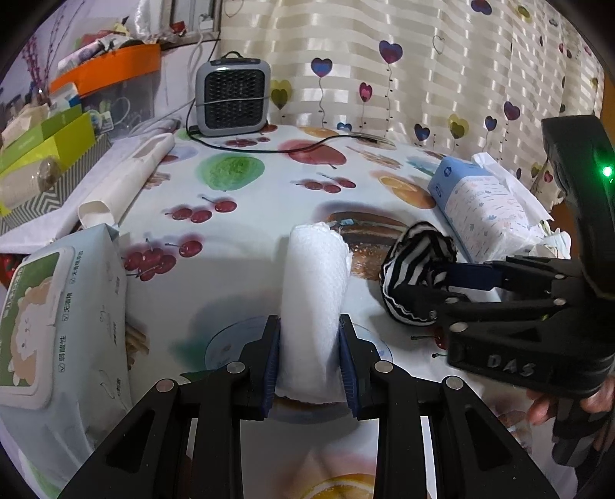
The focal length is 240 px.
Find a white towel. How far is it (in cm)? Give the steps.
Location: (319, 258)
Endpoints: (281, 311), (339, 314)
Size in pixels = sqrt((339 - 281)**2 + (314 - 311)**2) = 58 px
True size ~ 2.8 cm
Distance = focal length * true size / size in pixels = 240 * 2.8 / 58 = 11.6 cm
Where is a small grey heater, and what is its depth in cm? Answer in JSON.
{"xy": [231, 103], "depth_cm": 29.0}
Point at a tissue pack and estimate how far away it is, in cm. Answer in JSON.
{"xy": [487, 219], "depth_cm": 16.9}
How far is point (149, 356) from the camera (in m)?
0.110
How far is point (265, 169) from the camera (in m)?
0.262
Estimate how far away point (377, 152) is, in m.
0.354
